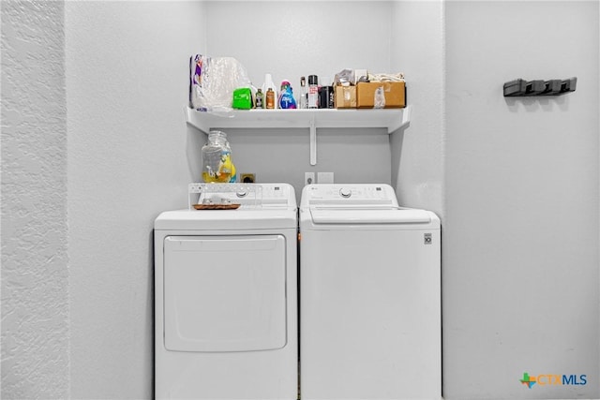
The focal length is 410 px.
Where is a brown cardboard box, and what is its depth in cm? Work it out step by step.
Position in the image: (388, 91)
Edge pixels: (356, 94), (404, 94)
Apparent span = 404 - 356 = 48 px
Real span: about 26.1 cm
Distance = focal length * real span / apparent span = 410 * 26.1 / 48 = 222.9 cm
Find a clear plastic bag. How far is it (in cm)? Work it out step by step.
Position in the image: (215, 81)
Edge pixels: (189, 102), (240, 63)
Apparent span = sqrt((240 - 189)^2 + (102 - 63)^2) = 64 px
Real span: about 36.1 cm
Distance = focal length * real span / apparent span = 410 * 36.1 / 64 = 231.3 cm
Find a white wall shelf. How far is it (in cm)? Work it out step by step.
Position in the image: (300, 119)
Edge pixels: (186, 119), (409, 119)
Apparent span = 409 - 186 = 223 px
Real span: about 132.1 cm
Distance = focal length * real span / apparent span = 410 * 132.1 / 223 = 242.9 cm
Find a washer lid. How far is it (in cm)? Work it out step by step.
Position in the image: (368, 215)
Edge pixels: (310, 214), (430, 216)
Apparent span = sqrt((430 - 310)^2 + (216 - 214)^2) = 120 px
Real span: about 53.9 cm
Distance = focal length * real span / apparent span = 410 * 53.9 / 120 = 184.2 cm
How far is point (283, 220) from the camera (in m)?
1.85
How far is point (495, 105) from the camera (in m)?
1.83
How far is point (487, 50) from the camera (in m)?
1.82
